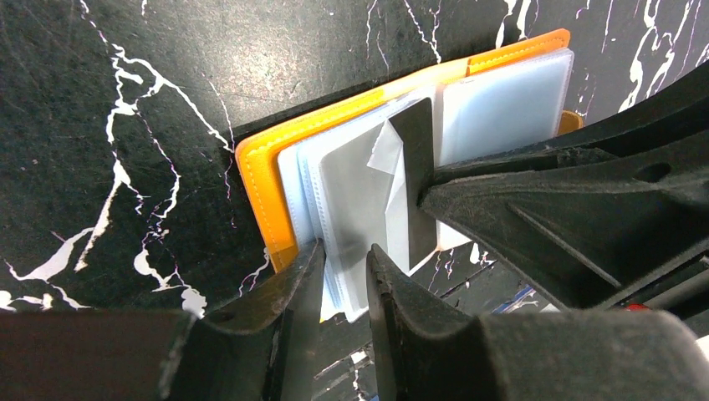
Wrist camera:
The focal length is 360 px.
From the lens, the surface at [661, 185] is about 10.7 cm away.
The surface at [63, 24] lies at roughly 8.2 cm from the camera.
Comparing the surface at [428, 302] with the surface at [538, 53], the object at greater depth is the surface at [538, 53].
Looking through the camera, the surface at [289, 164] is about 12.0 cm away.
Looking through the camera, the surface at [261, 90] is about 11.3 cm away.
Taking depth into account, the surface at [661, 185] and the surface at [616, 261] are 3.8 cm apart.
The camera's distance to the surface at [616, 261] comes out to 13.2 cm.
